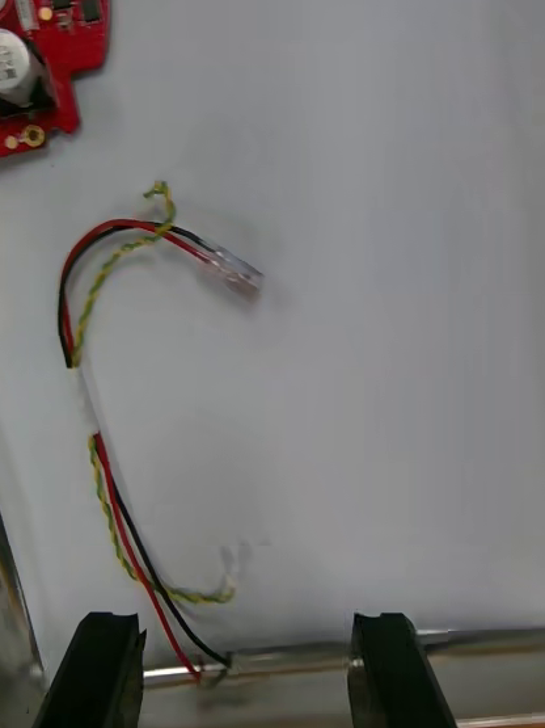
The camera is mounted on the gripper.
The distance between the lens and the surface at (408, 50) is 151 mm.
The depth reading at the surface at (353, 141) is 156 mm.
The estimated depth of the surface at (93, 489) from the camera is 182 mm.
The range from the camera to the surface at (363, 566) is 185 mm.
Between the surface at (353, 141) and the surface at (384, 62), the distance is 23 mm.
